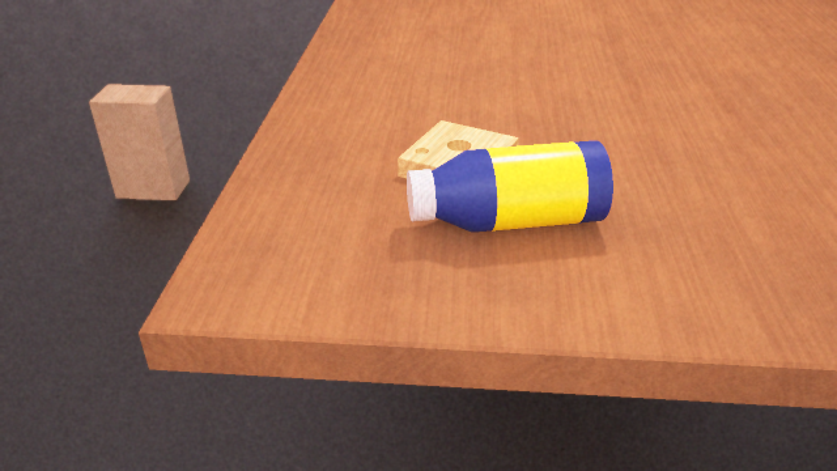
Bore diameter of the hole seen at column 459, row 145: 1.7 cm
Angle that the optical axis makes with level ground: 34°
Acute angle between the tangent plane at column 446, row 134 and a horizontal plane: 1°
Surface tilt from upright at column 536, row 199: 13°
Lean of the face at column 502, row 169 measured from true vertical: 58°
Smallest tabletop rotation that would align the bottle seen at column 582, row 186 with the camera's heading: 82°
